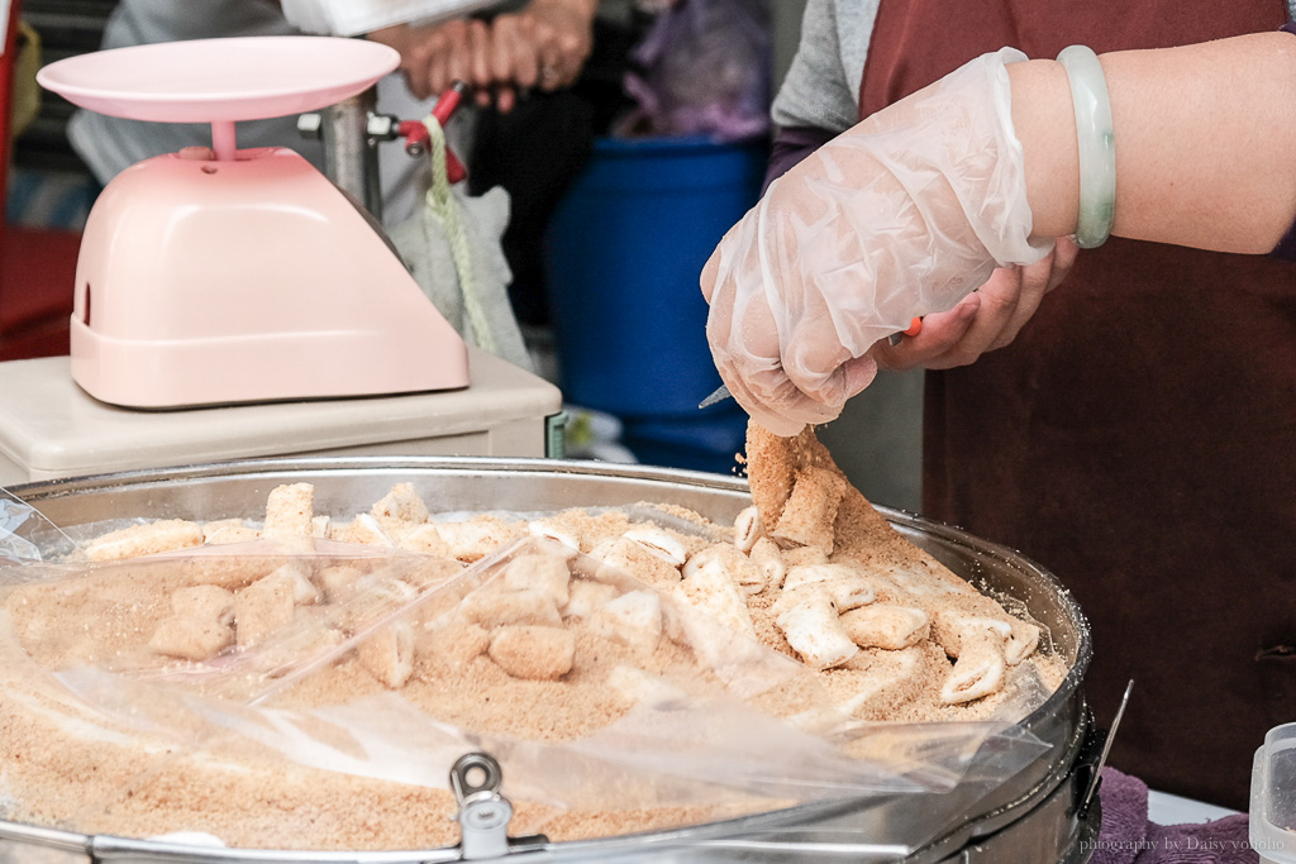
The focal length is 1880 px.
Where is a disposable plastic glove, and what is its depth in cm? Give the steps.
Pixel: (867, 246)
Edges: (727, 385), (1023, 58)
Size in pixels = √((1023 - 727)² + (385 - 58)²) = 441 px
Real size ≈ 21.0 cm
Depth = focal length × real size / size in pixels = 1880 × 21.0 / 441 = 89.5 cm
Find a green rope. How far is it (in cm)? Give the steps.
Pixel: (456, 235)
Edges: (425, 117), (487, 349)
Size in pixels = √((487 - 425)² + (349 - 117)²) = 240 px
Real size ≈ 17.1 cm
Depth = focal length × real size / size in pixels = 1880 × 17.1 / 240 = 134.0 cm
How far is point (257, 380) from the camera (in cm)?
112.0
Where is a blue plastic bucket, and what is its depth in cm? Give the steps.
Pixel: (644, 270)
Edges: (610, 413), (676, 138)
Size in pixels = √((676 - 610)² + (413 - 138)²) = 283 px
Real size ≈ 27.9 cm
Depth = focal length × real size / size in pixels = 1880 × 27.9 / 283 = 185.3 cm
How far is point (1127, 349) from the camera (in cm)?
113.3
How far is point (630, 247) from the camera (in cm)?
183.7
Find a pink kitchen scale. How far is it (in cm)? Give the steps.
Pixel: (239, 242)
Edges: (143, 48), (322, 397)
Size in pixels = √((322 - 143)² + (397 - 48)²) = 392 px
Real size ≈ 23.3 cm
Depth = focal length × real size / size in pixels = 1880 × 23.3 / 392 = 111.7 cm
